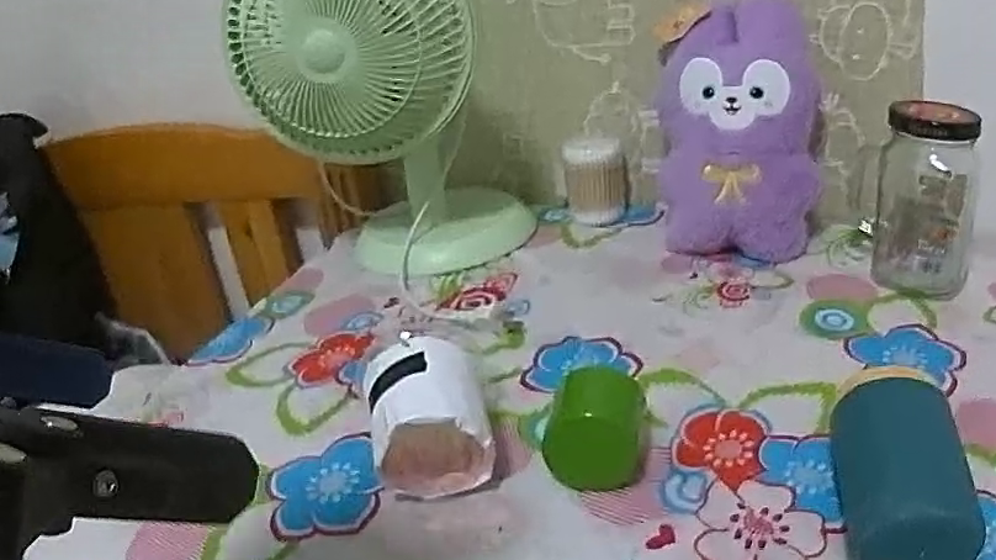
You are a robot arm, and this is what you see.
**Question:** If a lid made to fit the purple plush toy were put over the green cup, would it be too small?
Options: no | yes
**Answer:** no

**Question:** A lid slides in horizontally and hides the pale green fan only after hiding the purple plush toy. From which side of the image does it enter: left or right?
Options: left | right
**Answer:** right

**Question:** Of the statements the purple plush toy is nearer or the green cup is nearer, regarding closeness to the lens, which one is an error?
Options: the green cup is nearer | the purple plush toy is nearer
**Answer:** the purple plush toy is nearer

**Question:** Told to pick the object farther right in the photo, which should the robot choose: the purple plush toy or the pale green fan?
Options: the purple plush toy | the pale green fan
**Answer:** the purple plush toy

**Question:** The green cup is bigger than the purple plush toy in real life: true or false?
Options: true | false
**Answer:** false

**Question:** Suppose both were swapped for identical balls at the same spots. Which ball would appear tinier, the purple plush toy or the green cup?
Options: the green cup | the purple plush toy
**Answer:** the purple plush toy

